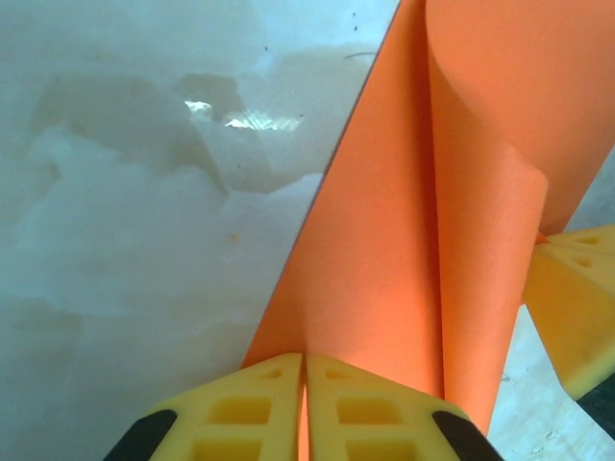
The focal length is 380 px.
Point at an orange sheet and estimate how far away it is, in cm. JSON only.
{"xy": [481, 130], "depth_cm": 7.2}
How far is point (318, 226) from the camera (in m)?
0.08
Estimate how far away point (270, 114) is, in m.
0.07
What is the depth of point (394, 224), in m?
0.09
